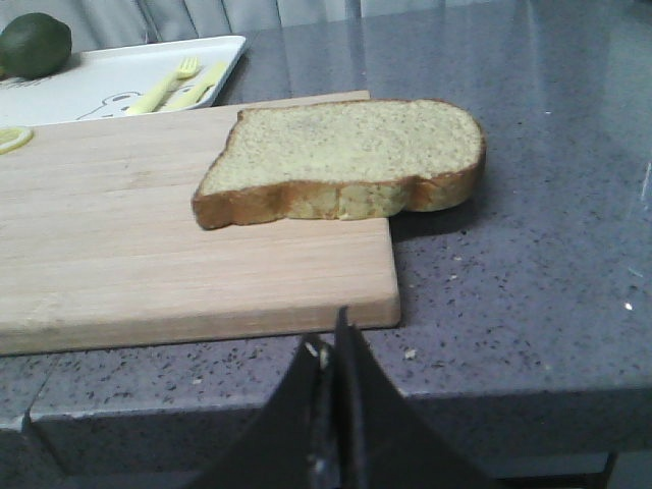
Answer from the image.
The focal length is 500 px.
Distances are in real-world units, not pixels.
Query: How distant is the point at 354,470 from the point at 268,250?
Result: approximately 16.2cm
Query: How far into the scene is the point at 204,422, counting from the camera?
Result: approximately 18.0cm
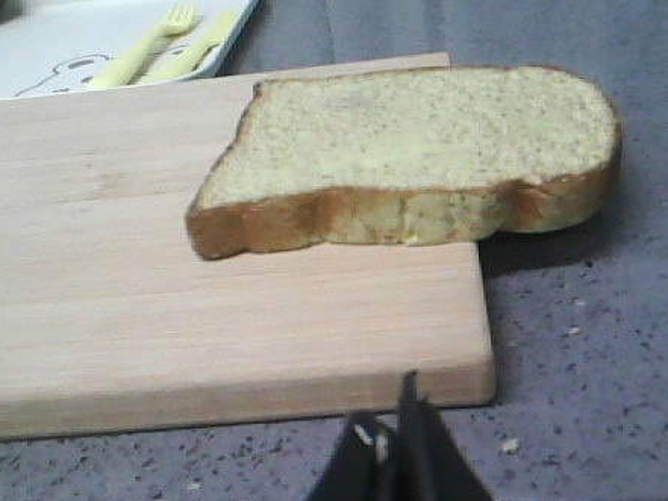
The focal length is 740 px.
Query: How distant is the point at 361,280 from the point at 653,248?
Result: approximately 10.0cm
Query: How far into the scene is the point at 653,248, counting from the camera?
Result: approximately 24.4cm
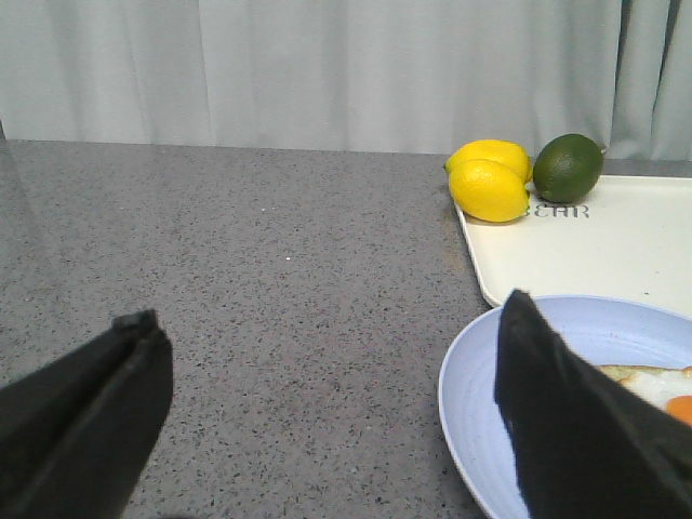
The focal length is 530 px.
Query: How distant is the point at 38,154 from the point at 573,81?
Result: approximately 68.6cm
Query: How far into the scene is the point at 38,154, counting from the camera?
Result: approximately 69.5cm
